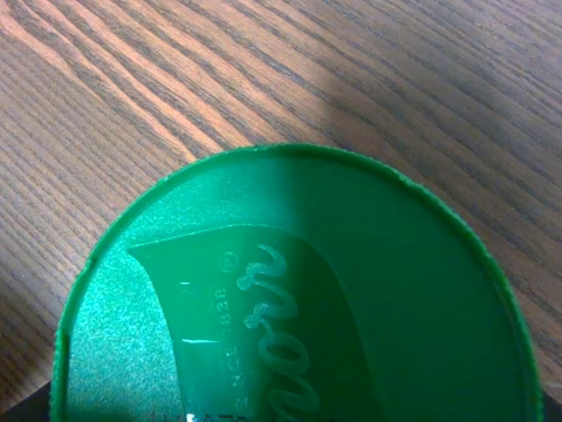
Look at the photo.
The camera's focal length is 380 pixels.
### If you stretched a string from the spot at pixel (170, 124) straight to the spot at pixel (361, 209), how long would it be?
About 11.0 centimetres

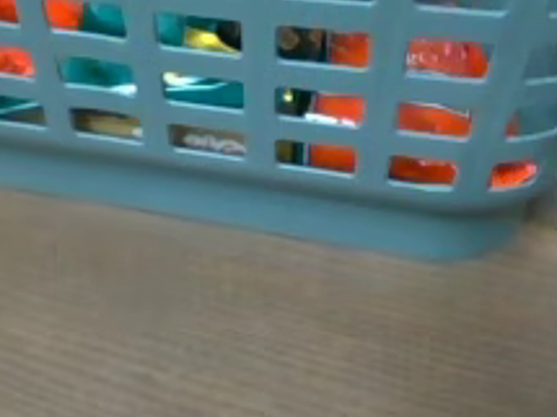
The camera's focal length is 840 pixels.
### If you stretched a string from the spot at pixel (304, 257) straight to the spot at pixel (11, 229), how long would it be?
About 11.3 centimetres

